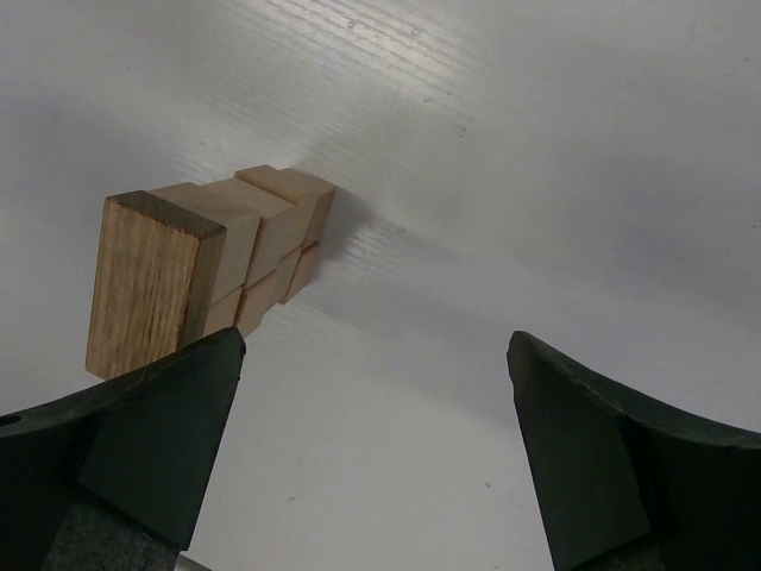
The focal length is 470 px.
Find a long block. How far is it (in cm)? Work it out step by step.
Pixel: (159, 255)
Opposite edges: (96, 281), (210, 295)
Apparent span = sqrt((210 - 96)^2 + (295 - 281)^2) = 115 px
Actual span: about 3.2 cm
Distance = focal length * actual span / apparent span = 470 * 3.2 / 115 = 13.1 cm
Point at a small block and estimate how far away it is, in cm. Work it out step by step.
Pixel: (307, 261)
Opposite edges: (294, 295), (314, 244)
Apparent span = sqrt((314 - 294)^2 + (295 - 244)^2) = 55 px
Actual span: about 3.1 cm
Distance = focal length * actual span / apparent span = 470 * 3.1 / 55 = 26.5 cm
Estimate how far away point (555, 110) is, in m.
0.216
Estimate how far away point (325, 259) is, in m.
0.263
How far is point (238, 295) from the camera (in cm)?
17.1
